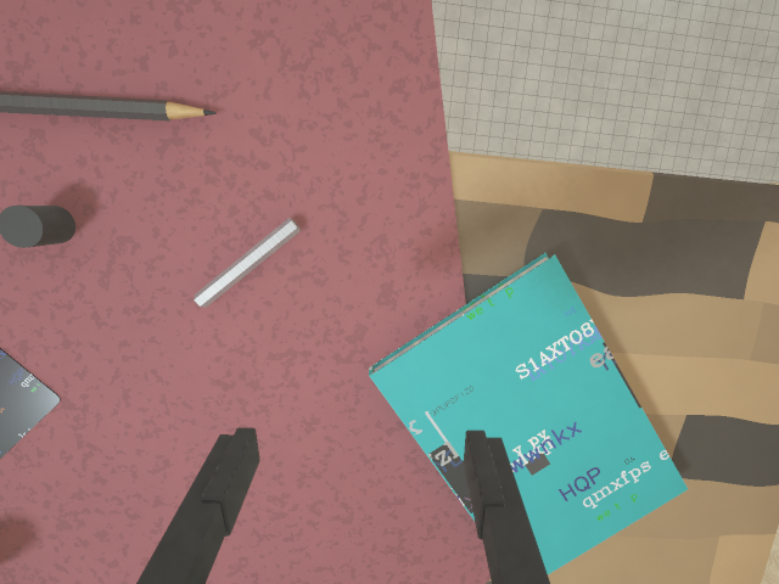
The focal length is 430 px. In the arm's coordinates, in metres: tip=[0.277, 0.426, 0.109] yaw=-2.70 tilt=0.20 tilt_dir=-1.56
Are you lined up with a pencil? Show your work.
Pencil: at (96, 106)
Going straight down, the gripper lands at: (359, 338)
Error right in the picture ≈ -0.120 m
Error up in the picture ≈ 0.116 m
Picture right, in the arm's axes = (cos(yaw), sin(yaw)) = (cos(-2.70), sin(-2.70)) = (-0.904, -0.427)
Picture up, in the arm's axes = (-sin(yaw), cos(yaw)) = (0.427, -0.904)
Move = error right × picture right + error up × picture up = -0.120 × (-0.904, -0.427) + 0.116 × (0.427, -0.904) = (0.158, -0.054) m
Goal = tip + move = (0.277, 0.426) + (0.158, -0.054) = (0.435, 0.372) m
Length of the move = √(0.158² + (-0.054)²) = 0.167 m
Lined up (within 0.02 m)? 0.167 ≥ 0.02, so no
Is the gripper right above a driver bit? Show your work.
Driver bit: at (246, 263)
Going straight down, the gripper lands at: (359, 338)
Error right in the picture ≈ -0.057 m
Error up in the picture ≈ 0.043 m
Picture right, in the arm's axes = (cos(yaw), sin(yaw)) = (cos(-2.70), sin(-2.70)) = (-0.904, -0.427)
Picture up, in the arm's axes = (-sin(yaw), cos(yaw)) = (0.427, -0.904)
Move = error right × picture right + error up × picture up = -0.057 × (-0.904, -0.427) + 0.043 × (0.427, -0.904) = (0.070, -0.015) m
Goal = tip + move = (0.277, 0.426) + (0.070, -0.015) = (0.347, 0.411) m
Length of the move = √(0.070² + (-0.015)²) = 0.072 m
Lined up (within 0.02 m)? 0.072 ≥ 0.02, so no
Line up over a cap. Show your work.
Cap: at (35, 225)
Going straight down, the gripper lands at: (359, 338)
Error right in the picture ≈ -0.144 m
Error up in the picture ≈ 0.063 m
Picture right, in the arm's axes = (cos(yaw), sin(yaw)) = (cos(-2.70), sin(-2.70)) = (-0.904, -0.427)
Picture up, in the arm's axes = (-sin(yaw), cos(yaw)) = (0.427, -0.904)
Move = error right × picture right + error up × picture up = -0.144 × (-0.904, -0.427) + 0.063 × (0.427, -0.904) = (0.157, 0.005) m
Goal = tip + move = (0.277, 0.426) + (0.157, 0.005) = (0.434, 0.431) m
Length of the move = √(0.157² + 0.005²) = 0.157 m
Already lined up (within 0.02 m)? 0.157 ≥ 0.02, so no
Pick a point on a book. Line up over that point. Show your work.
Book: at (539, 406)
Going straight down, the gripper lands at: (359, 338)
Error right in the picture ≈ 0.101 m
Error up in the picture ≈ -0.038 m
Picture right, in the arm's axes = (cos(yaw), sin(yaw)) = (cos(-2.70), sin(-2.70)) = (-0.904, -0.427)
Picture up, in the arm's axes = (-sin(yaw), cos(yaw)) = (0.427, -0.904)
Move = error right × picture right + error up × picture up = 0.101 × (-0.904, -0.427) + (-0.038) × (0.427, -0.904) = (-0.108, -0.009) m
Goal = tip + move = (0.277, 0.426) + (-0.108, -0.009) = (0.169, 0.417) m
Length of the move = √((-0.108)² + (-0.009)²) = 0.108 m
Already lined up (within 0.02 m)? 0.108 ≥ 0.02, so no
